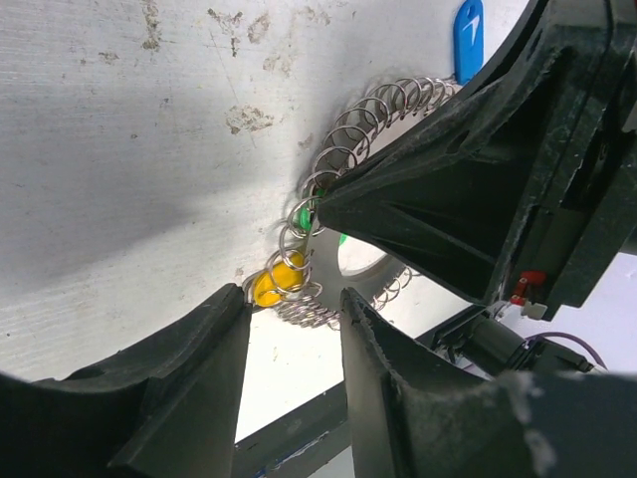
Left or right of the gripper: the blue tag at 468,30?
Right
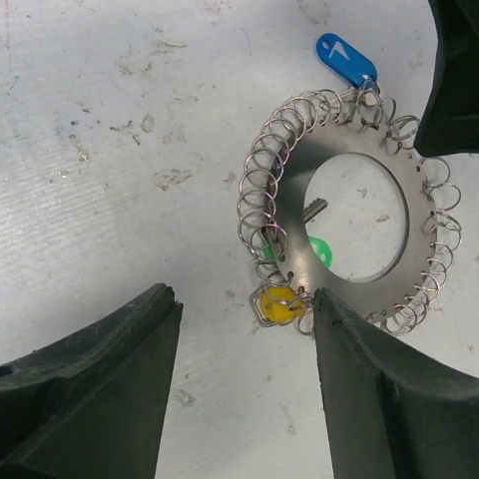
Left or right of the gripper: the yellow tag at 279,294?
Right
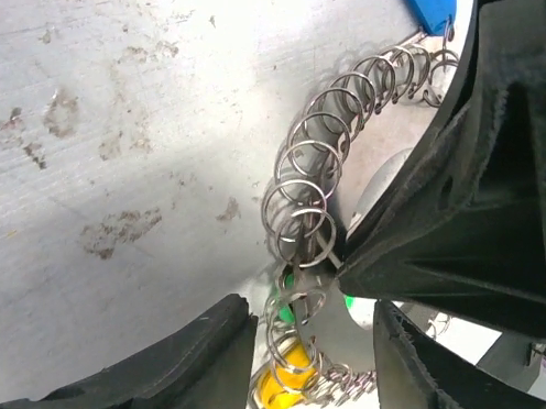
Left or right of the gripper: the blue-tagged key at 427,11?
Right
